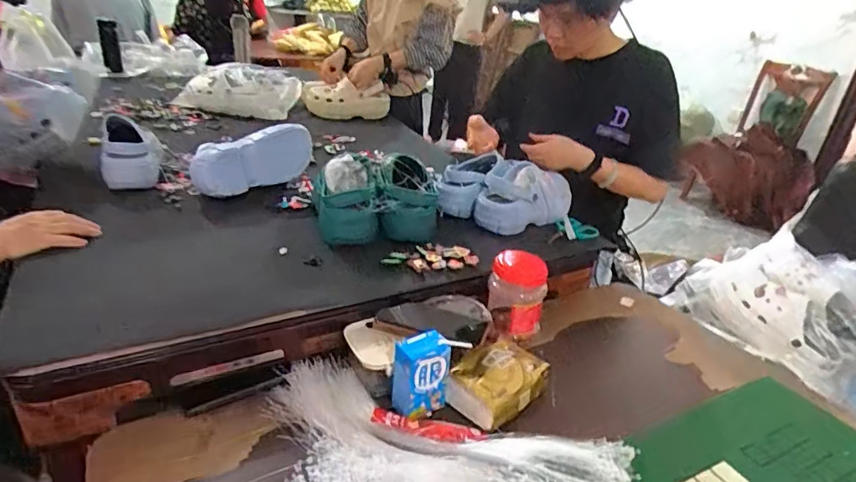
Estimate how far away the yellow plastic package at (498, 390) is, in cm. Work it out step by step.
Endpoints: (522, 348), (470, 421)
Physical size ≈ 12.8 cm
Size in pixels = √((522 - 470)² + (421 - 348)²) = 90 px
Focal length ≈ 520 px
Depth = focal length × physical size / size in pixels = 520 × 12.8 / 90 = 74.0 cm
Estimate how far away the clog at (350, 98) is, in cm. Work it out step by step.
Endpoints: (300, 98), (390, 98)
Physical size ≈ 30.6 cm
Size in pixels = 390 - 300 = 90 px
Depth = focal length × physical size / size in pixels = 520 × 30.6 / 90 = 176.8 cm
